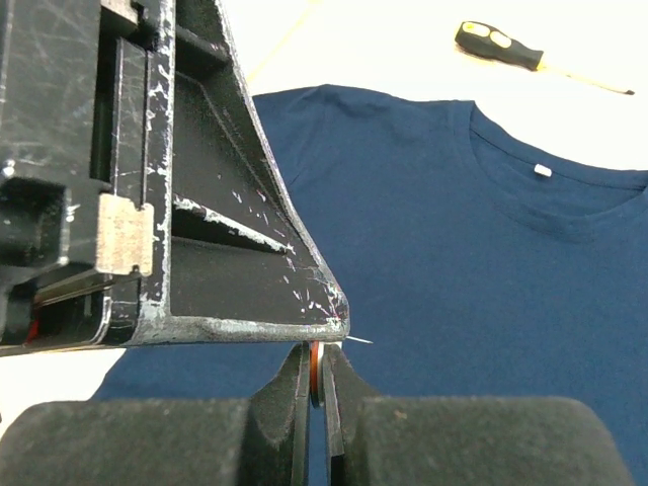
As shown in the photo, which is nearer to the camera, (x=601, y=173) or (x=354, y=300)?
(x=354, y=300)

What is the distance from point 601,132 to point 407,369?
32.1 centimetres

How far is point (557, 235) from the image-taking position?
378 mm

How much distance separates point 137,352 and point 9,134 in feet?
1.048

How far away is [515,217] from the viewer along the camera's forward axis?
38.7 cm

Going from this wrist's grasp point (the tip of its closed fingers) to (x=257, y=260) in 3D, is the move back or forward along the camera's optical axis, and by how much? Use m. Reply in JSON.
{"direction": "back", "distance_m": 0.037}

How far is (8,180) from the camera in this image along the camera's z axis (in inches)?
1.82

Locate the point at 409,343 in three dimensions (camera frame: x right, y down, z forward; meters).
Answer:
(0.065, 0.077, 0.335)

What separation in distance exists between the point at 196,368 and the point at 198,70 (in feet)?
0.889

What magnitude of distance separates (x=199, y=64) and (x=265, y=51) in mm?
444

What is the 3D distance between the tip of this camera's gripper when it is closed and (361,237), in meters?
0.241

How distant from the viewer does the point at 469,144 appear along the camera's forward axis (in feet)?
1.398

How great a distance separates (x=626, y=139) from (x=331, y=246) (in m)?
0.320

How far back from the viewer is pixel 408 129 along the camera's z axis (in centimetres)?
43.8

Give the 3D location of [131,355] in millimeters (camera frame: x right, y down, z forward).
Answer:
(-147, 86, 333)

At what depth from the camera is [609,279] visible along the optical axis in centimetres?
35.7

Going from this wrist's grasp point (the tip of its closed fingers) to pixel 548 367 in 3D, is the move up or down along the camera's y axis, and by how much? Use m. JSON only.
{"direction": "down", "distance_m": 0.055}

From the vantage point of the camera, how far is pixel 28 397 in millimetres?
321

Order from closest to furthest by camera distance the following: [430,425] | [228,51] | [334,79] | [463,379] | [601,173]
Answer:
1. [430,425]
2. [228,51]
3. [463,379]
4. [601,173]
5. [334,79]

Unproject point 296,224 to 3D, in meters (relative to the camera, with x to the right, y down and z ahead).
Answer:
(-0.008, -0.005, 0.123)

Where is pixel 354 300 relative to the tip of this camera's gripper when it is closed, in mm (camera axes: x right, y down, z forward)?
(27, 8, 208)

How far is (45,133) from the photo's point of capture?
0.052 m

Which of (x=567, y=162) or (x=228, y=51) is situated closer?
(x=228, y=51)

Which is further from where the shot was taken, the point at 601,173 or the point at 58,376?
the point at 601,173

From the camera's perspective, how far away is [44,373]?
33.0 cm

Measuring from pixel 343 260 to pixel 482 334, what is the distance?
124 mm

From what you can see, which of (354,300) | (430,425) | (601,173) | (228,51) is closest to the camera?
(430,425)
